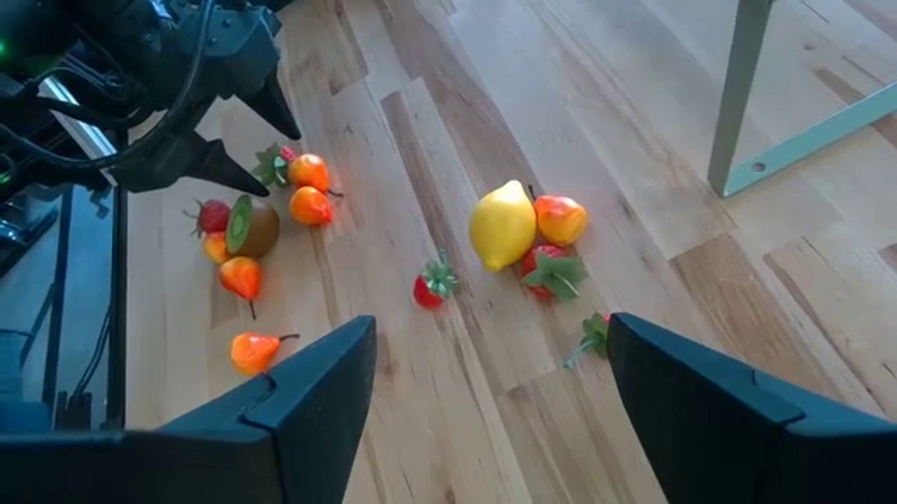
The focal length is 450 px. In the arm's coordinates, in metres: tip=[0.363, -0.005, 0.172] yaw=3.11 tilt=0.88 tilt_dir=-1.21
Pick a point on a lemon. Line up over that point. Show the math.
Lemon: pixel (501, 226)
Going straight down, the gripper lands at: (605, 404)
Gap right in the image ≈ -0.045 m
Gap up in the image ≈ 0.104 m
Image right, in the arm's axes = (cos(yaw), sin(yaw)) = (cos(3.11), sin(3.11)) = (-1.000, 0.032)
Image up, in the arm's axes = (-sin(yaw), cos(yaw)) = (-0.032, -1.000)
Move = gap right * image right + gap up * image up = -0.045 * (-1.000, 0.032) + 0.104 * (-0.032, -1.000) = (0.042, -0.105) m
Target = tip + move = (0.363, -0.005) + (0.042, -0.105) = (0.405, -0.110) m
Length of the move = sqrt(0.042^2 + (-0.105)^2) = 0.113 m
Lined up already (within 0.02 m)? 0.113 >= 0.02, so no
